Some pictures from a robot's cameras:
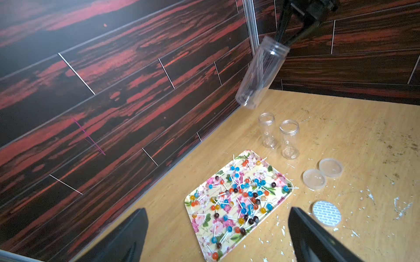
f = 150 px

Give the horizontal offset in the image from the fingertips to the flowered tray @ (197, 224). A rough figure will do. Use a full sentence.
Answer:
The left/right displacement of the flowered tray @ (197, 224) relative to the tool tip is 52 mm left.
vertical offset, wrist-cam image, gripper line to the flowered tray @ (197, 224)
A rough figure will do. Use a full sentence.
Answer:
The TCP, moving up or down in the tool frame to center on the flowered tray @ (197, 224), needs to go 334 mm down.
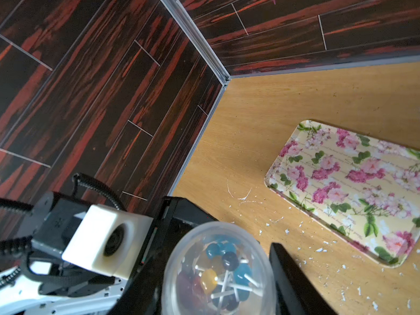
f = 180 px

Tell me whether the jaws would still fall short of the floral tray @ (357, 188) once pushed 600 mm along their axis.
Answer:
no
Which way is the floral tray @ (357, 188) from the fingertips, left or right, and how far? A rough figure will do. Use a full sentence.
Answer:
The TCP must translate sideways to align with the floral tray @ (357, 188), by 304 mm right.
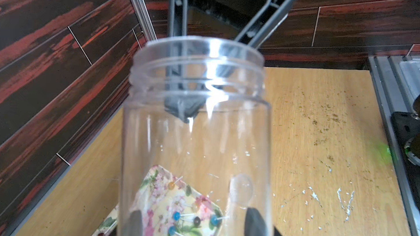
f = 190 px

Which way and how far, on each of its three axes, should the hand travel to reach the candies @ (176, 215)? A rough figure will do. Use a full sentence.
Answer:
Along the gripper's own axes, the candies @ (176, 215) are offset from the fingertips by 4 mm left, 35 mm up and 24 mm back.
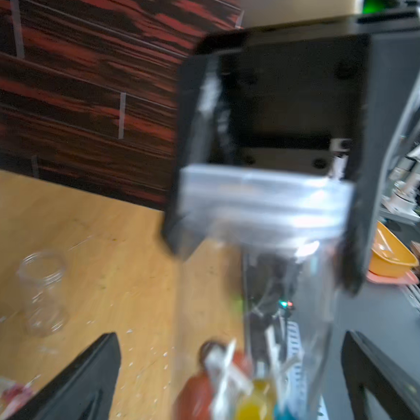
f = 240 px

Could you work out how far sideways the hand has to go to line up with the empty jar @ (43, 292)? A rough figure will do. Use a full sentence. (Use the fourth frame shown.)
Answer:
To line the gripper up with the empty jar @ (43, 292), it needs to move 246 mm left.
